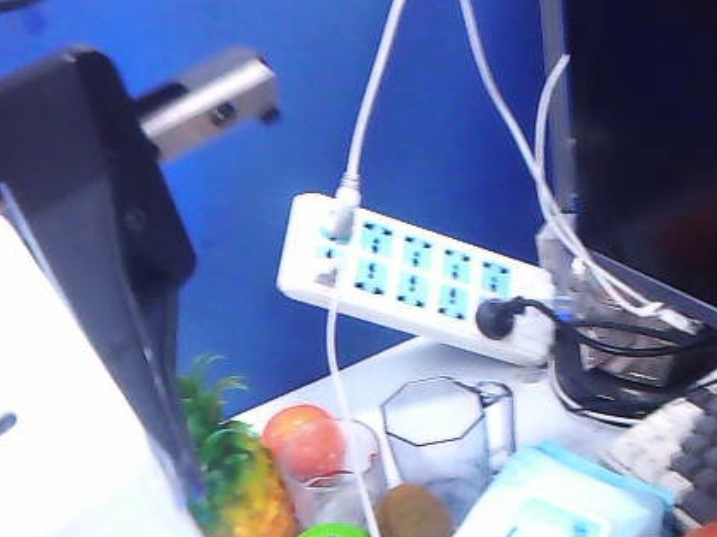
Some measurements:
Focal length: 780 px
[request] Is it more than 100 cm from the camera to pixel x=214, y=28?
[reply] No
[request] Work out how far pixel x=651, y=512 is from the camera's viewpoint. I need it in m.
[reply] 0.537 m
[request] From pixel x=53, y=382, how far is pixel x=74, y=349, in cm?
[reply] 0.5 cm
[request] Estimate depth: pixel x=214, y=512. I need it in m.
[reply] 0.534 m
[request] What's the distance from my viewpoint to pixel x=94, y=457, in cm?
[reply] 8.9 cm
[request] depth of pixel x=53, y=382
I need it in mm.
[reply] 93 mm
